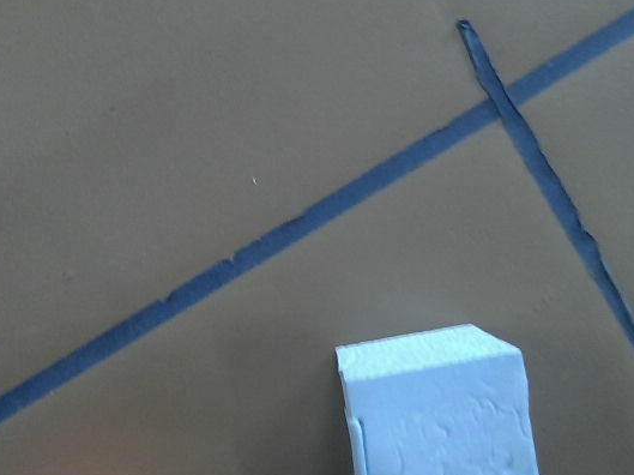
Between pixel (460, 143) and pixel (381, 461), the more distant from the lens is pixel (460, 143).
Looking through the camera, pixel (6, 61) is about 234 mm away.
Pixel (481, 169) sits 238 mm from the camera.
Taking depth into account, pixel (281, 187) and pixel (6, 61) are 123 mm apart.
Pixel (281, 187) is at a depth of 236 mm.
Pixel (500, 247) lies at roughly 238 mm from the camera.
